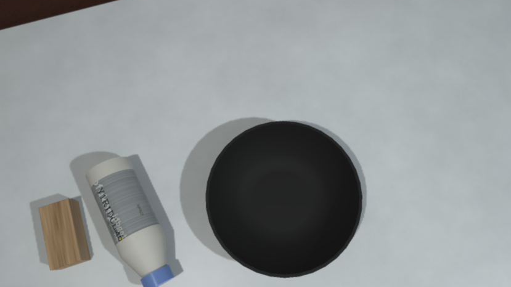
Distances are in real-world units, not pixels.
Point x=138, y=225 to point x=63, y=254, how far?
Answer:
8.4 cm.
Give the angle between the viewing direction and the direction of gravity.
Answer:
15°.
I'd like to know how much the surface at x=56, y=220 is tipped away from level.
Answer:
0°.
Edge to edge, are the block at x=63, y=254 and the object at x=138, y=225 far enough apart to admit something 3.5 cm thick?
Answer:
No.
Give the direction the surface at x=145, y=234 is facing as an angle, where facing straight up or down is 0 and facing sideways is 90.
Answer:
28°.
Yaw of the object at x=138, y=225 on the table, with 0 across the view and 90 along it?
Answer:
62°.
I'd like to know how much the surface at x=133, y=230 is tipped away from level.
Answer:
8°.
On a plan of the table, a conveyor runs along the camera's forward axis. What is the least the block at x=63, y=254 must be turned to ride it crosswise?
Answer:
72°.
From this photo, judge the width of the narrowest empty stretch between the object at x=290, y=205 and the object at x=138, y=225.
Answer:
5.0 cm.
